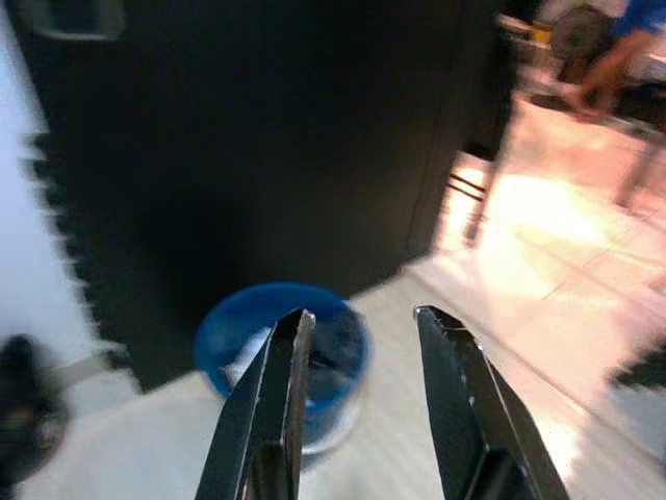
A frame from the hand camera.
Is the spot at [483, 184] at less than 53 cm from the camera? No.
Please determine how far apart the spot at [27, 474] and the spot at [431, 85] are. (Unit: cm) 115.8
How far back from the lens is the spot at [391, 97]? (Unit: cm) 90.0
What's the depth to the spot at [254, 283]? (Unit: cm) 96.4
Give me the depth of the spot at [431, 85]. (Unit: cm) 95.4
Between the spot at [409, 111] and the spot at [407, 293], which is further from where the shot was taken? spot at [407, 293]
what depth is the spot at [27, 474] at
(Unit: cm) 82.2
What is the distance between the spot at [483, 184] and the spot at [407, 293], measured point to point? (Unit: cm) 41.3
